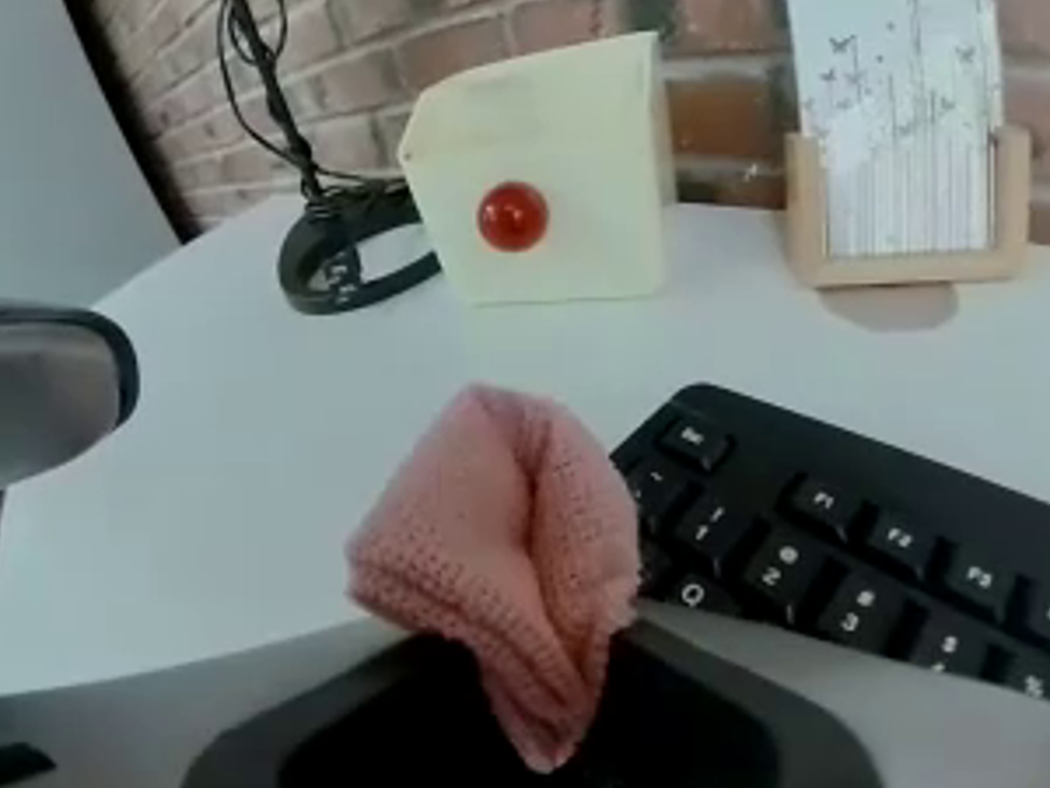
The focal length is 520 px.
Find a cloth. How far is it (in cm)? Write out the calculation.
Position in the image: (498, 541)
Endpoints: (409, 456), (612, 649)
Apparent span = √((612 - 409)² + (649 - 456)²) = 280 px
Physical span ≈ 5.1 cm
Depth = focal length × physical span / apparent span = 520 × 5.1 / 280 = 9.5 cm
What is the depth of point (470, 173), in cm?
22.1
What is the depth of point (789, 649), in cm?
7.4
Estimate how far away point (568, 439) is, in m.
0.11
